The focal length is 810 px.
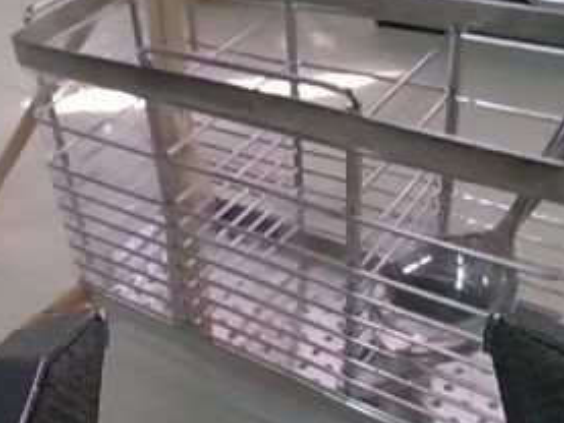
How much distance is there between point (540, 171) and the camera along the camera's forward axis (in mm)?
208

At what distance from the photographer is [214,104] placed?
0.242 meters

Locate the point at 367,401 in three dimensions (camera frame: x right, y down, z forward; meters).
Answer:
(0.032, 0.073, 0.307)

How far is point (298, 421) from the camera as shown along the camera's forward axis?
310 mm

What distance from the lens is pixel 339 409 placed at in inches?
12.28

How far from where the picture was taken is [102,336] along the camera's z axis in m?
0.095

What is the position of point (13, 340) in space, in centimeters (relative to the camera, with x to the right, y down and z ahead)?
(-2.8, 1.3, 7.9)

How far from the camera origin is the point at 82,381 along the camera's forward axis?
0.084m

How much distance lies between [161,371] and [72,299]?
0.069 metres

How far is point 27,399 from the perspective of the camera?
0.226 feet

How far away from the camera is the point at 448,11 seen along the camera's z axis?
0.903 feet

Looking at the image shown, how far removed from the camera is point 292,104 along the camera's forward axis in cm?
22.8

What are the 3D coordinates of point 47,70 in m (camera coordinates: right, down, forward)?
(-0.080, -0.048, 0.272)

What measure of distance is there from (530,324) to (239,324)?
0.809ft
